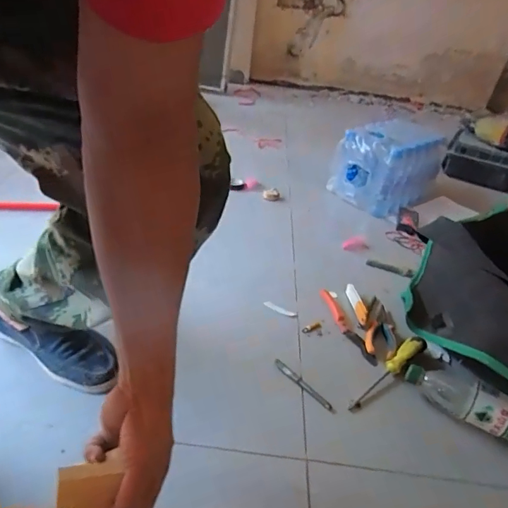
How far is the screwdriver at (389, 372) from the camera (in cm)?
76.1
